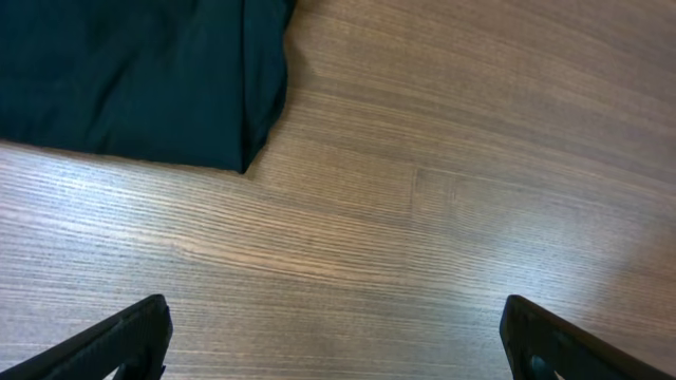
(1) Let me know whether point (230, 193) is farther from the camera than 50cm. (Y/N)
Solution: N
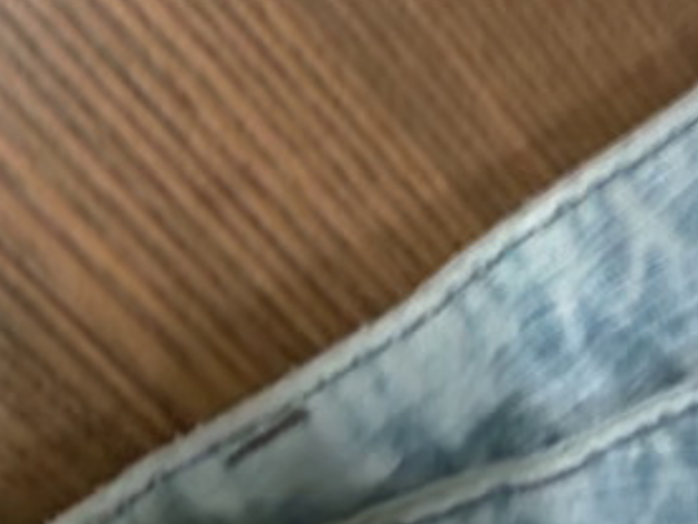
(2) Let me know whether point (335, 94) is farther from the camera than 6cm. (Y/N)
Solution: Y
